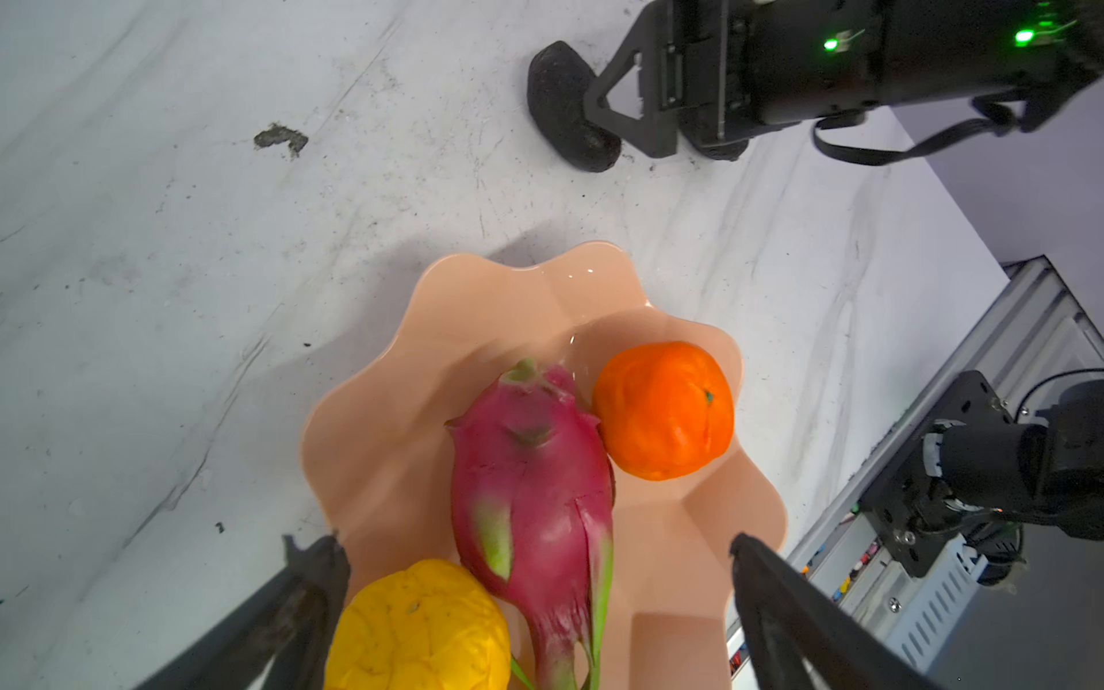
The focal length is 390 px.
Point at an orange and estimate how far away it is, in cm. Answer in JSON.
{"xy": [664, 413], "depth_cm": 18.9}
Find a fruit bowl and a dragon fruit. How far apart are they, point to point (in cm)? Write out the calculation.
Fruit bowl: at (569, 310), depth ≈ 25.2 cm
Dragon fruit: at (531, 470), depth ≈ 17.1 cm
Offset in the image plane ≈ 7.5 cm
Depth offset = 25.2 − 17.1 = 8.1 cm
Total distance = √(offset in the image plane² + depth offset²) = √(7.5² + 8.1²) = 11.0 cm
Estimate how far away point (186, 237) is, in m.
0.236
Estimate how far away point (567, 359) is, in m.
0.265
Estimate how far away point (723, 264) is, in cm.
33.5
